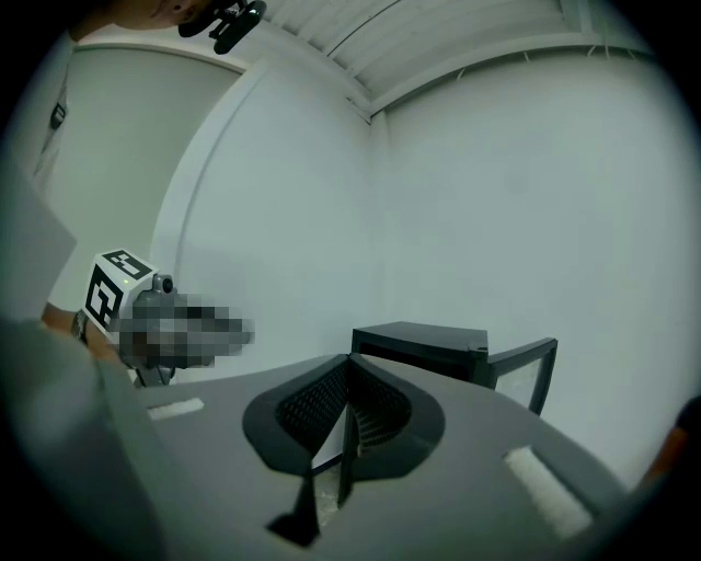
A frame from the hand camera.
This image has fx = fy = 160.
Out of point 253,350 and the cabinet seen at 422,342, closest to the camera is the cabinet seen at 422,342.
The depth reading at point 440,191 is 73.0 centimetres.
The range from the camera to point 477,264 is 59.6 centimetres.
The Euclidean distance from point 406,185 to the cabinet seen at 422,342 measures 86.5 centimetres.
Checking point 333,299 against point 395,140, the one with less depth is point 333,299.
